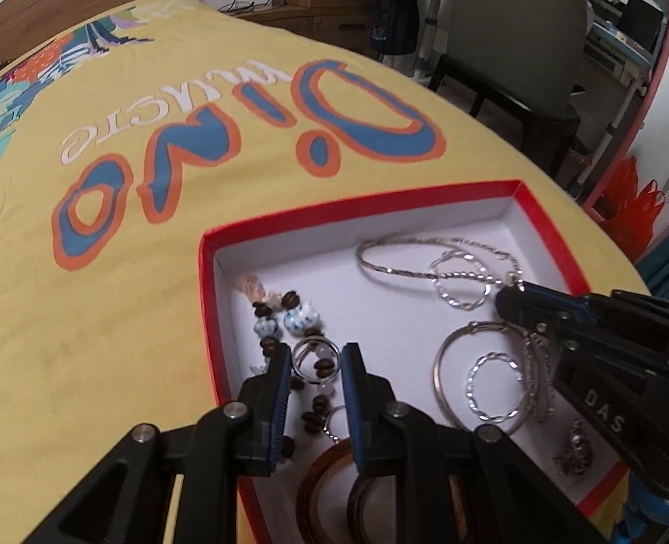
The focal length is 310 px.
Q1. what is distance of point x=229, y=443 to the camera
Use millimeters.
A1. 64 mm.

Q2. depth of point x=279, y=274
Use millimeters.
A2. 165 mm.

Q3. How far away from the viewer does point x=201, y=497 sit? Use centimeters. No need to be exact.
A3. 4 cm.

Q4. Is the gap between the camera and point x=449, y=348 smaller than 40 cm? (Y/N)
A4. Y.

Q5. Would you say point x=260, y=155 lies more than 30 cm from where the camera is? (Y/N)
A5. N.

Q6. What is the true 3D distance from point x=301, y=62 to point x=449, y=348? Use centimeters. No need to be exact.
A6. 39 cm.

